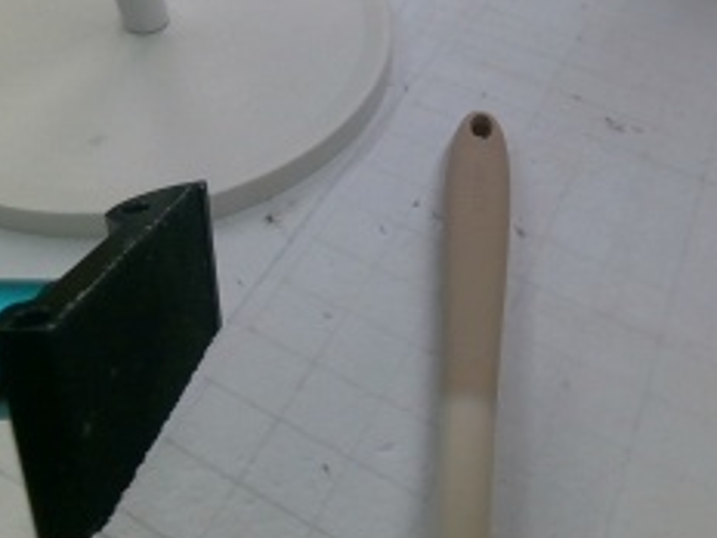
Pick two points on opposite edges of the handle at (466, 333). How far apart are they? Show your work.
Actual size ≈ 1.8 cm
Edges: (439, 333), (501, 335)
Apparent size = √((501 − 439)² + (335 − 333)²) = 62 px
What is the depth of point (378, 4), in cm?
30.9
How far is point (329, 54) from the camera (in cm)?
28.2
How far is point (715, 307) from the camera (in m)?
0.230
